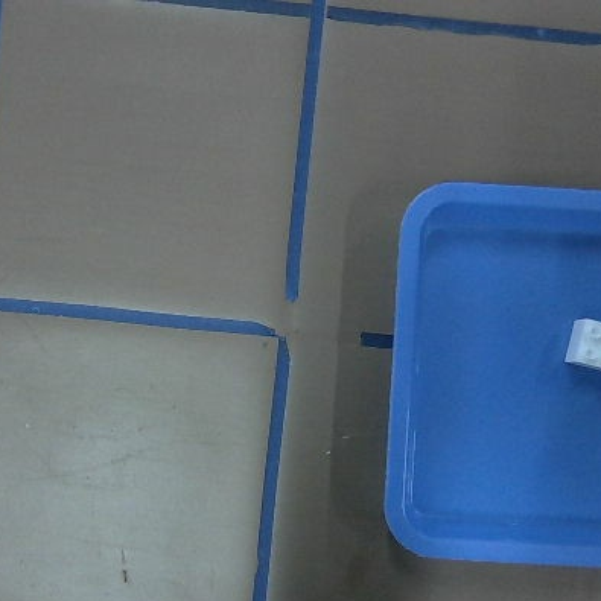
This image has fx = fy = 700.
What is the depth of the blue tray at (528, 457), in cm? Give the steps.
True span ≈ 26.1 cm
Opposite edges: (563, 563), (582, 190)
Span in the image = sqrt((582 - 563)^2 + (563 - 190)^2) = 373 px
Distance from the camera = focal length * true span / span in the image = 700 * 26.1 / 373 = 49.0 cm
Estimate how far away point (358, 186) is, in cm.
52.4
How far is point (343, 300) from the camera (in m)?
0.525
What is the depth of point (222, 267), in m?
0.525
